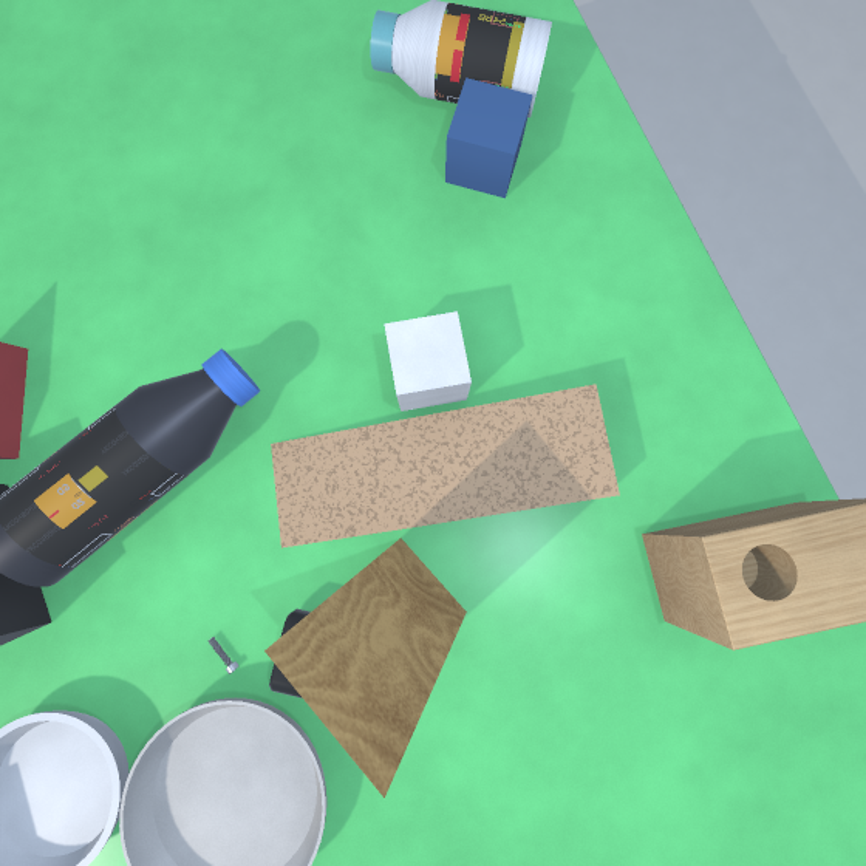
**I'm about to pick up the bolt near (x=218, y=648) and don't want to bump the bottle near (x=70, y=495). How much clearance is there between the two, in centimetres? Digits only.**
7.5

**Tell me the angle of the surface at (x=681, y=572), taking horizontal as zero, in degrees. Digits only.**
90

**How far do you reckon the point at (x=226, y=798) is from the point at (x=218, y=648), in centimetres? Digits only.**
7.4

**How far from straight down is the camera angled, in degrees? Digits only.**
10

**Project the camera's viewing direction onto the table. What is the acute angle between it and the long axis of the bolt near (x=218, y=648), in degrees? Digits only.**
41

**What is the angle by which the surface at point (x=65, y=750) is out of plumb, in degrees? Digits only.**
90

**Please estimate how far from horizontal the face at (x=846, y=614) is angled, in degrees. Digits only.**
0

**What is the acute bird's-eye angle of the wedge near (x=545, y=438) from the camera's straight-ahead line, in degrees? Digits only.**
81

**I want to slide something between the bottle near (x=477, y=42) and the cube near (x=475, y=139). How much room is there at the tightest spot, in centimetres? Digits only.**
0.4

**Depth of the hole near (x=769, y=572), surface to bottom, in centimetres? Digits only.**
2.8

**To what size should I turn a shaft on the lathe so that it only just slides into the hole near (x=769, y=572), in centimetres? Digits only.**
2.4

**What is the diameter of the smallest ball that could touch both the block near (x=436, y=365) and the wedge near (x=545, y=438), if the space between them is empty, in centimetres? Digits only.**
0.8

